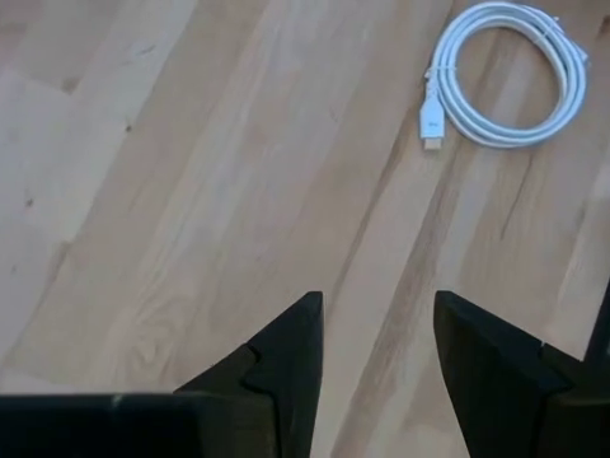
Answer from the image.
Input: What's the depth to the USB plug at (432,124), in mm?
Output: 332
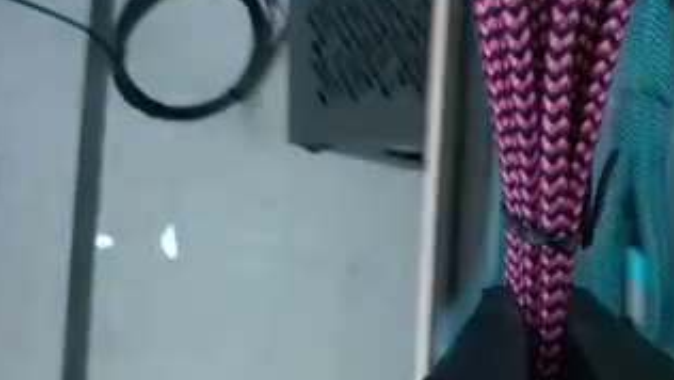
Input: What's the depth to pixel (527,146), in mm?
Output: 88
